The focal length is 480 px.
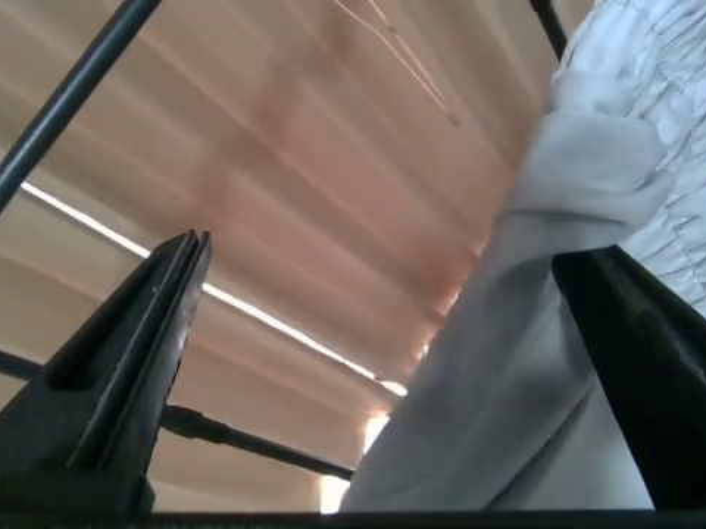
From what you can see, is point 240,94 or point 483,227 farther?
point 483,227

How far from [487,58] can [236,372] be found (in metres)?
0.83

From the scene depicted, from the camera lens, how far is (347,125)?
867 mm

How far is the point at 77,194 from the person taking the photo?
2.180 feet

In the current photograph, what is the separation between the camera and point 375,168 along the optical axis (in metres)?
0.94

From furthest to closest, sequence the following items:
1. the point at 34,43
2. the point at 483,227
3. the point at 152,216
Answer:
1. the point at 483,227
2. the point at 152,216
3. the point at 34,43

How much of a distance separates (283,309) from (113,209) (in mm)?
374

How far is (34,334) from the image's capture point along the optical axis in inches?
27.72

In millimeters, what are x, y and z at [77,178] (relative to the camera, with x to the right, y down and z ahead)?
(-389, -122, 659)

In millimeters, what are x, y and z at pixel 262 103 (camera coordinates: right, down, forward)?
(-149, -263, 772)

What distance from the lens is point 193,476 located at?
3.275 ft

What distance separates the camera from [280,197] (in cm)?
84.9

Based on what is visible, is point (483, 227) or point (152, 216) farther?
point (483, 227)

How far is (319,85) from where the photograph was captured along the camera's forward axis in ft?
2.65

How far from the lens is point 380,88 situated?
34.96 inches

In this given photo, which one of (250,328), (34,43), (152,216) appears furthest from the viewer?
(250,328)

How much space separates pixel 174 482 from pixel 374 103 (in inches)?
33.79

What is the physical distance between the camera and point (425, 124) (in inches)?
38.40

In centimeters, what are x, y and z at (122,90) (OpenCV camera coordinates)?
(-32.1, -24.3, 65.2)

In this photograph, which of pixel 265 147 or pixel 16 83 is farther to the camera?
pixel 265 147

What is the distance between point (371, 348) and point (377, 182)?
1.351 ft

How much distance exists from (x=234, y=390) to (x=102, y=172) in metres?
0.50

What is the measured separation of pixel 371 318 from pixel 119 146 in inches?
25.32
